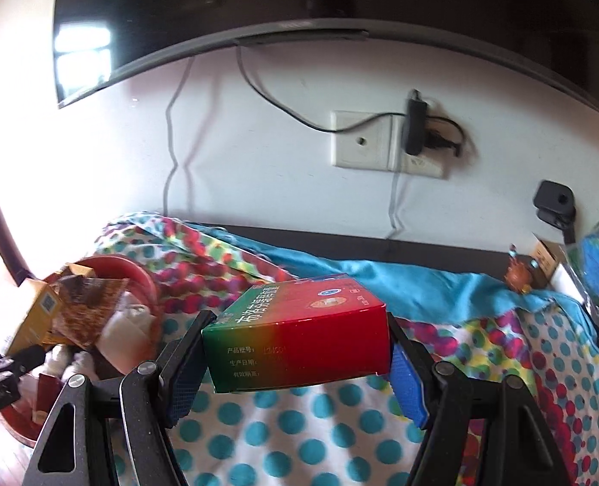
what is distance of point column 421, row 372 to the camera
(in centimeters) About 6.7 cm
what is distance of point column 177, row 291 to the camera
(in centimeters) About 33.4 cm
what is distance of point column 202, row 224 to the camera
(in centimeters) About 49.2 cm
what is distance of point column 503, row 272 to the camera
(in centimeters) About 34.4 cm
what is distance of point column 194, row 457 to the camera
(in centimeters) About 15.9 cm
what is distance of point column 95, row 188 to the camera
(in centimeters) About 50.5 cm
